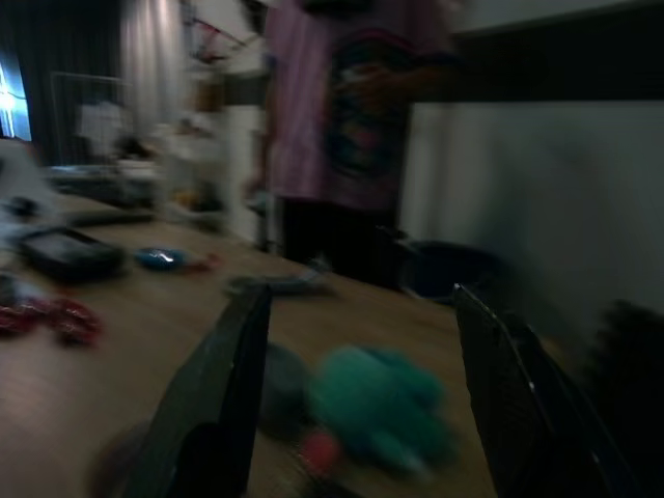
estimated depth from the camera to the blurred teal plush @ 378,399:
299 mm.
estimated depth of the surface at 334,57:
1050 mm.
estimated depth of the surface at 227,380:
72 mm.
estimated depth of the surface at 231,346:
79 mm.
